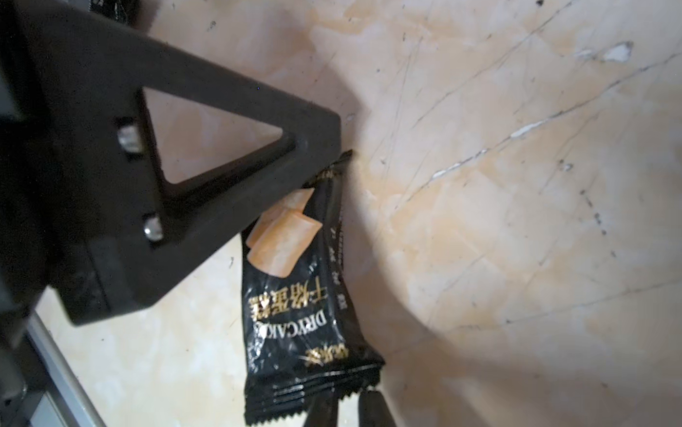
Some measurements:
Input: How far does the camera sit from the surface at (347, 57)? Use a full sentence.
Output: The camera sees the surface at (347, 57) at a depth of 137 mm.
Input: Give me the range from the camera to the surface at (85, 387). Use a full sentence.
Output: Measured from the camera, the surface at (85, 387) is 172 mm away.
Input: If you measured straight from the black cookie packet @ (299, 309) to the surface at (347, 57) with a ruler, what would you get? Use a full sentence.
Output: The estimated distance from the surface at (347, 57) to the black cookie packet @ (299, 309) is 95 mm.
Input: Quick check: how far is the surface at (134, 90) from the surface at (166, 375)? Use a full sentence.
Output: The surface at (134, 90) and the surface at (166, 375) sit about 131 mm from each other.
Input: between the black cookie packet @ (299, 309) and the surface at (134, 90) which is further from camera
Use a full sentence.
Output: Between the black cookie packet @ (299, 309) and the surface at (134, 90), the greater distance from the camera belongs to the black cookie packet @ (299, 309).
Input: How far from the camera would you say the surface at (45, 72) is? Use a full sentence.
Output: The camera sees the surface at (45, 72) at a depth of 63 mm.
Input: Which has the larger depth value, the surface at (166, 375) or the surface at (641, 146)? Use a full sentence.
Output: Measured from the camera, the farther of the surface at (166, 375) and the surface at (641, 146) is the surface at (166, 375).
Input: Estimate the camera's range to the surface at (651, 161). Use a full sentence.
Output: The camera is separated from the surface at (651, 161) by 97 mm.
